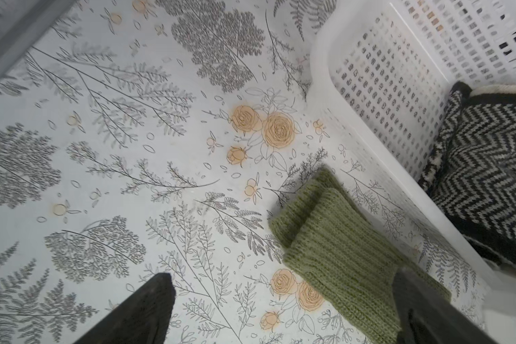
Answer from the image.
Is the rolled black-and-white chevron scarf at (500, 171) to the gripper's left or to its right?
right
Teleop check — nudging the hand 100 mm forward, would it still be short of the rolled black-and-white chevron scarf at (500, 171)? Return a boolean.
true
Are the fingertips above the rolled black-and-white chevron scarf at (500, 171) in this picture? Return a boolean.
false
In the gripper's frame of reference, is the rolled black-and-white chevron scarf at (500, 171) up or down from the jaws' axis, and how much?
down: 50 mm
